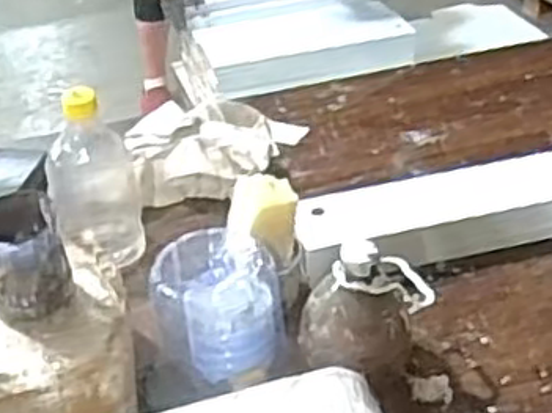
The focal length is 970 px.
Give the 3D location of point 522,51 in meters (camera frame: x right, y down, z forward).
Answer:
(0.326, -0.206, 1.268)

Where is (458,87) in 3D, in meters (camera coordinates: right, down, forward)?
(0.226, -0.148, 1.192)

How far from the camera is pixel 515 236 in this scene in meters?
0.924

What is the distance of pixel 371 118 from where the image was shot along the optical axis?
1.139 metres

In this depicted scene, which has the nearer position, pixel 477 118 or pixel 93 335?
pixel 93 335

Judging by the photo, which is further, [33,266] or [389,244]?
[389,244]

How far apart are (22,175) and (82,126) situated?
0.200 m

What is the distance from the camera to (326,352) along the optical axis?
0.766 metres

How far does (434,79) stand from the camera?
3.999 feet

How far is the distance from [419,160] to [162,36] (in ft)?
5.335

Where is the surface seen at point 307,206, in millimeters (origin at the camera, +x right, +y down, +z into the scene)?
(30, 0, 929)

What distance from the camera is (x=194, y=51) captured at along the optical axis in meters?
2.301

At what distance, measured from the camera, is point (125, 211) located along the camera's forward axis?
94.5cm

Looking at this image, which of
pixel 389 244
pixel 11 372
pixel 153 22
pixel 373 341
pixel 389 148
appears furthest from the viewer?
pixel 153 22

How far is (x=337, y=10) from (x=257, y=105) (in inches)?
50.85

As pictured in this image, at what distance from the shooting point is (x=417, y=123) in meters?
1.124

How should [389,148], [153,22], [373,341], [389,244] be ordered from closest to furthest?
[373,341] → [389,244] → [389,148] → [153,22]

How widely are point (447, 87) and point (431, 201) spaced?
12.12 inches

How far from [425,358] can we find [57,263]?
0.311 m

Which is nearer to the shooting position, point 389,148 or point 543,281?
point 543,281

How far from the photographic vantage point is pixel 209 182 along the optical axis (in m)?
1.008

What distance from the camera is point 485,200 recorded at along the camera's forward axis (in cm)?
92.5

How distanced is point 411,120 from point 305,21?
4.211ft
